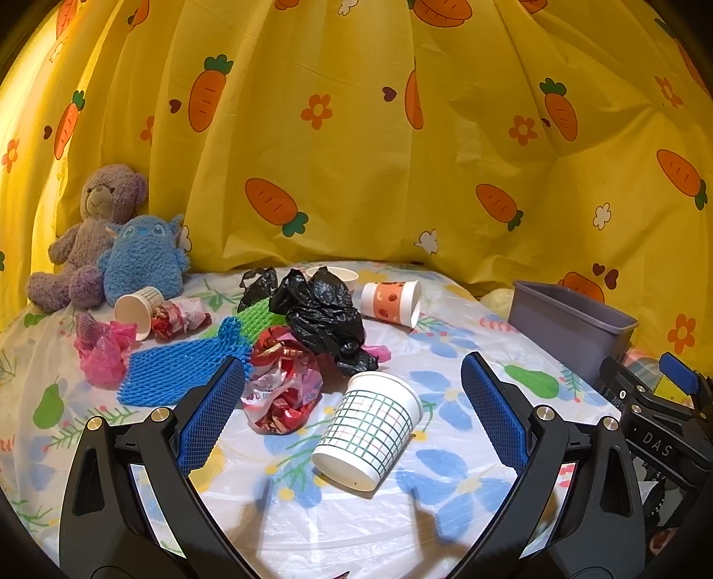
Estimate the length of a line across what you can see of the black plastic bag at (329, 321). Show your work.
Physical size ≈ 6.0 cm
Edge pixels: (304, 345), (352, 302)
Size in the image = sqrt((352 - 304)^2 + (345 - 302)^2) = 64 px
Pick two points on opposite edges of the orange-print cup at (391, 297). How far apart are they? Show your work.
Physical size ≈ 6.0 cm
Edge pixels: (391, 282), (391, 323)
Size in the image = 323 - 282 = 41 px
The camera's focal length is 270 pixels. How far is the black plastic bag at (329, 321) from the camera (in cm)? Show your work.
Depth = focal length * physical size / size in the image = 270 * 6.0 / 64 = 25.3 cm
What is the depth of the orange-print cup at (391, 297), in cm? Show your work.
Depth = focal length * physical size / size in the image = 270 * 6.0 / 41 = 39.5 cm
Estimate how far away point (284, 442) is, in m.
0.194
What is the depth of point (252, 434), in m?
0.197
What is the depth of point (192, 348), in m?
0.241
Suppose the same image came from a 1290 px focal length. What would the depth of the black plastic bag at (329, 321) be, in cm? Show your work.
Depth = focal length * physical size / size in the image = 1290 * 6.0 / 64 = 120.9 cm
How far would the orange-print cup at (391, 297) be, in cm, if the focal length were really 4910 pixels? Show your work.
Depth = focal length * physical size / size in the image = 4910 * 6.0 / 41 = 718.5 cm
